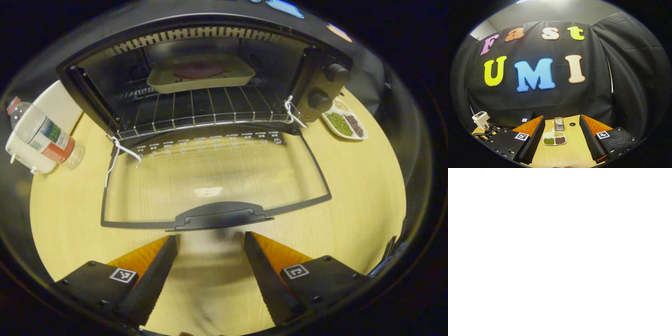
[INFO] the oven located at <205, 74> observed depth (meters): 0.187
[INFO] estimated depth of the spot at <235, 79> (meters): 0.179
[INFO] less depth (the spot at <310, 210> vs the spot at <183, 256>): spot at <183, 256>
[INFO] distance camera to the spot at <108, 183> (meters): 0.174
[INFO] lens-to-spot at <252, 118> distance (meters): 0.183
[INFO] range to the spot at <267, 127> (meters): 0.196
[INFO] direct distance the oven located at <205, 74>–the spot at <310, 210> (meters): 0.271
[INFO] line length the spot at <215, 167> to the spot at <108, 183> (meters): 0.165
